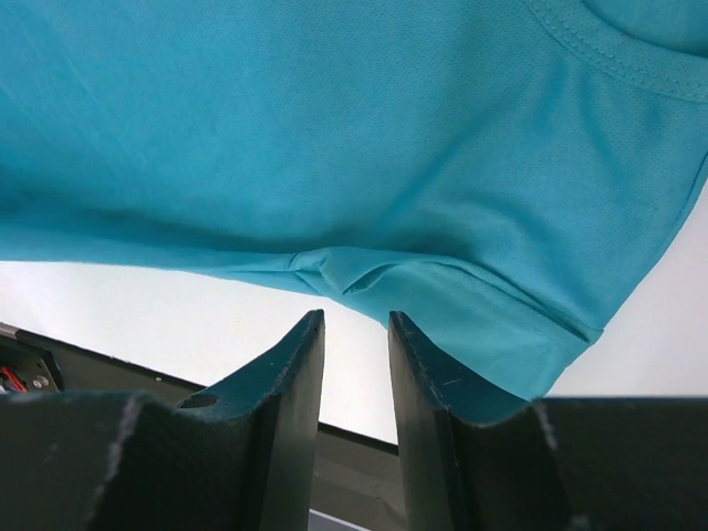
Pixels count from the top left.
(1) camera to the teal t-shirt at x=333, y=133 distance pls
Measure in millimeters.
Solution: Looks like 218 millimeters.
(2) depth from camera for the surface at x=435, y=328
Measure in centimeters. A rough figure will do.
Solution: It's roughly 25 centimeters from the lens.
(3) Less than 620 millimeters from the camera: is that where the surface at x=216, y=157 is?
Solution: Yes.
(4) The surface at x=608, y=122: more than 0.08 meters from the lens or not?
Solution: Yes.
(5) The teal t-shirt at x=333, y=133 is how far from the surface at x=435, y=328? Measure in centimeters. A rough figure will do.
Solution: I get 12 centimeters.
